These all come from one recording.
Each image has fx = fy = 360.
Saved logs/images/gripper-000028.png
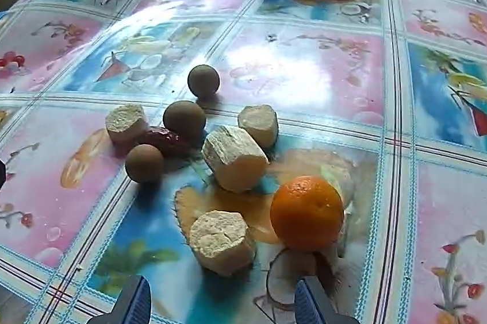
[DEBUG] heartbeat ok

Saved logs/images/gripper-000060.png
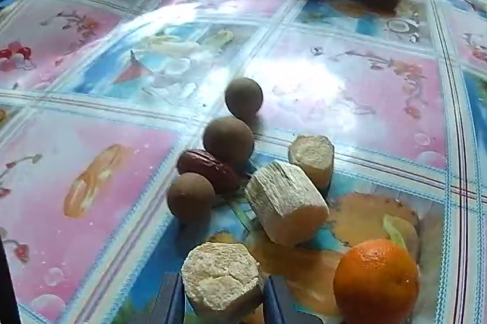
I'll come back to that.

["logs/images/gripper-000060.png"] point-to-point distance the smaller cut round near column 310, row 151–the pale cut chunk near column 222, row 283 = 3.2 inches
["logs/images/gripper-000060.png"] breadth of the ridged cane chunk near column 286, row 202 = 1.1 inches
